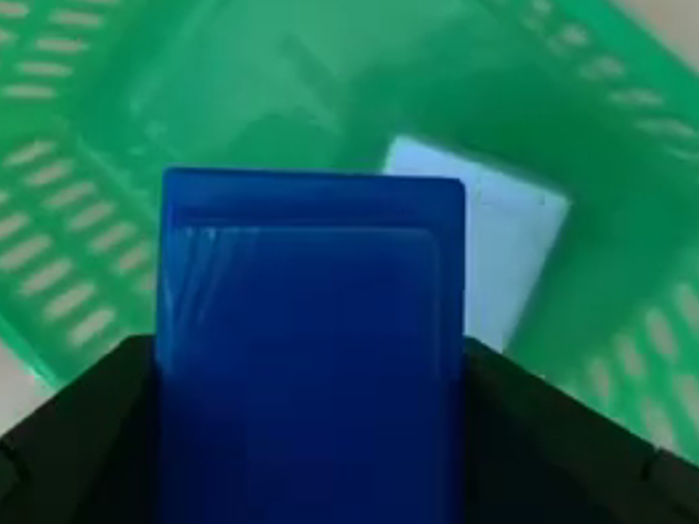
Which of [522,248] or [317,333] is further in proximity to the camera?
[522,248]

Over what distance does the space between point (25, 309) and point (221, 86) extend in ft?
0.225

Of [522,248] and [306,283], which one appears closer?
[306,283]

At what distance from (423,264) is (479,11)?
10.5 cm

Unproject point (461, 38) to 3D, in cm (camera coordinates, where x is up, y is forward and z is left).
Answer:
(4.7, 18.5, -2.3)

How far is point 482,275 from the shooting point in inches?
7.20

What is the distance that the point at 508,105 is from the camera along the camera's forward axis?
18.6 cm

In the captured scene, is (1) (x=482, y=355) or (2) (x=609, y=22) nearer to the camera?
(1) (x=482, y=355)

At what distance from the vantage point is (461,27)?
7.25 inches

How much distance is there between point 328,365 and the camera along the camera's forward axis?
0.301ft

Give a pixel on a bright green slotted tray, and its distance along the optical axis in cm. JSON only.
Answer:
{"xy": [17, 81], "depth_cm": 18.0}

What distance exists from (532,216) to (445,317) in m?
0.091

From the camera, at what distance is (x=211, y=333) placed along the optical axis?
0.090 metres

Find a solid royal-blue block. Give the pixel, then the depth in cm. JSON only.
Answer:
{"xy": [312, 432], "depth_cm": 9.1}

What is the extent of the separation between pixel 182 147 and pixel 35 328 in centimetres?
5.8

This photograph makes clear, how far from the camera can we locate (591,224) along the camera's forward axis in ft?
0.621

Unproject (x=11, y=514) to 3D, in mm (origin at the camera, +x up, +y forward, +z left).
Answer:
(-18, 60, 24)

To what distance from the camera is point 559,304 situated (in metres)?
0.195

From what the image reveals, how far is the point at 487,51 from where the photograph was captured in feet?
0.604
